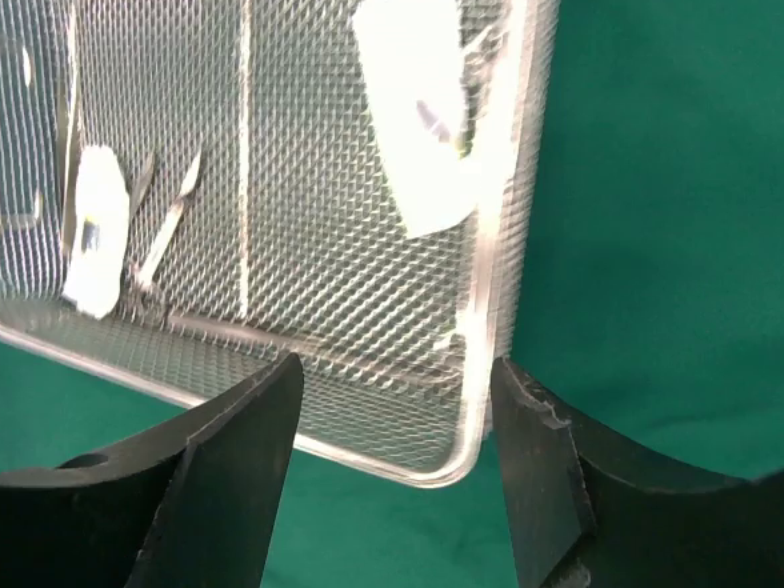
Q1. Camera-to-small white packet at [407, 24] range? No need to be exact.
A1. Somewhere near 25 cm.

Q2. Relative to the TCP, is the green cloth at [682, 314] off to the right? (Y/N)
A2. Y

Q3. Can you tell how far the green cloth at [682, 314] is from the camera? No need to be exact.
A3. 23 cm.

